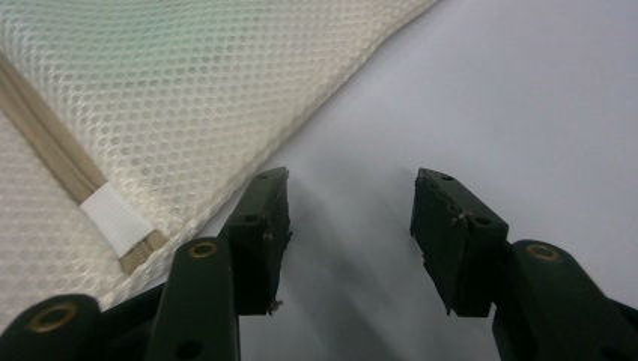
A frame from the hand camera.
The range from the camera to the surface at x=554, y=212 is 5.0 inches.
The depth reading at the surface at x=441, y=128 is 5.4 inches.
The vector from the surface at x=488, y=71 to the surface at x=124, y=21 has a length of 6.8 inches.
